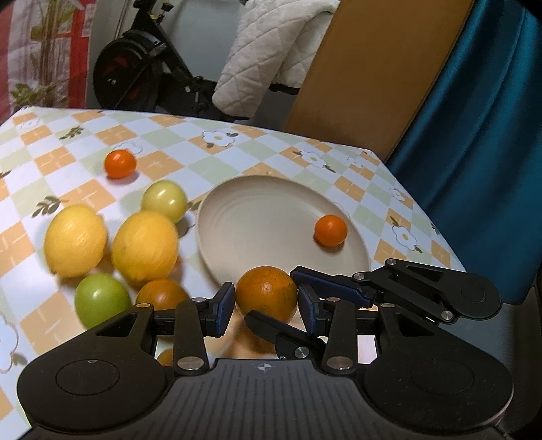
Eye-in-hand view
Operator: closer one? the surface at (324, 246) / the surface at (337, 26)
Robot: surface at (324, 246)
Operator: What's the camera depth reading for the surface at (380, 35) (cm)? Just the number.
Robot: 43.4
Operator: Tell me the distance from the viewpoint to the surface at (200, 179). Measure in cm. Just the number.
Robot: 31.4
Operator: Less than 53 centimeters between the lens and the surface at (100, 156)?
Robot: yes
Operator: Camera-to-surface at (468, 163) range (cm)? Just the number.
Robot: 46.3
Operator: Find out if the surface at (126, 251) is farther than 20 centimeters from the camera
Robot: no
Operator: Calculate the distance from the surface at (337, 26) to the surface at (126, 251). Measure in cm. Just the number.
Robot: 64.8
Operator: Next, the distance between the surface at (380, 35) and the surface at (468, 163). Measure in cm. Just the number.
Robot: 38.6
